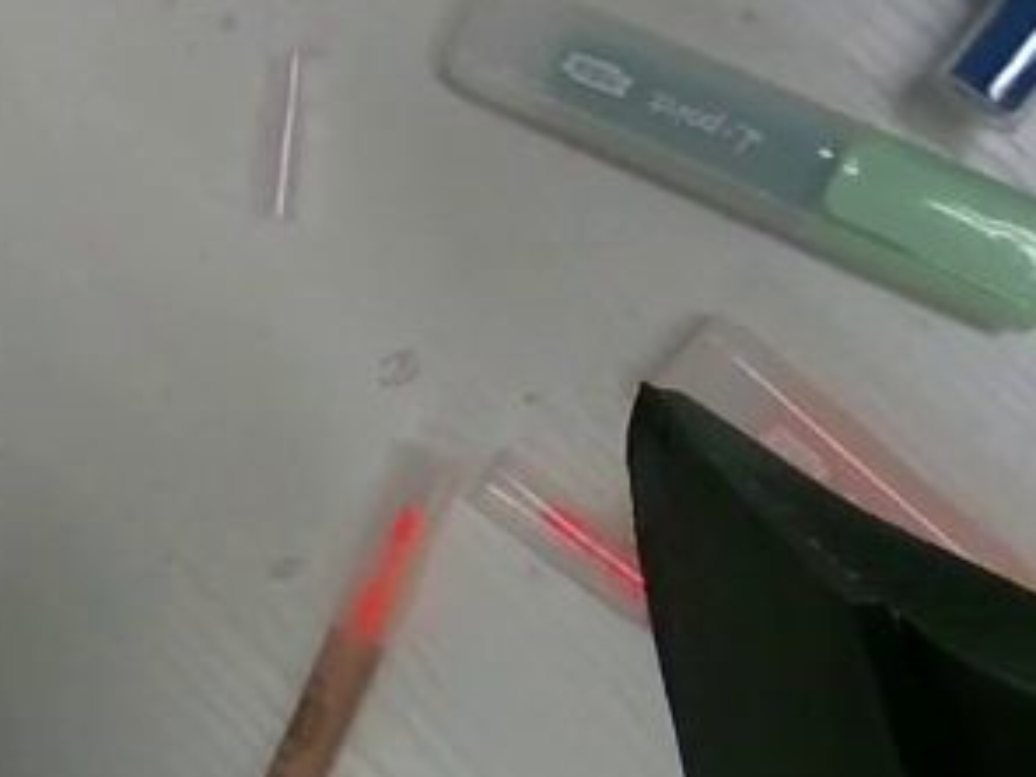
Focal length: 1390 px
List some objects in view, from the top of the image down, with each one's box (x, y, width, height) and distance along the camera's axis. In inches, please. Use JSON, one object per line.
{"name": "small clear tube", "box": [256, 46, 52, 174], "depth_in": 11.0}
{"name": "small clear tube", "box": [469, 448, 179, 175], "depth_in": 10.3}

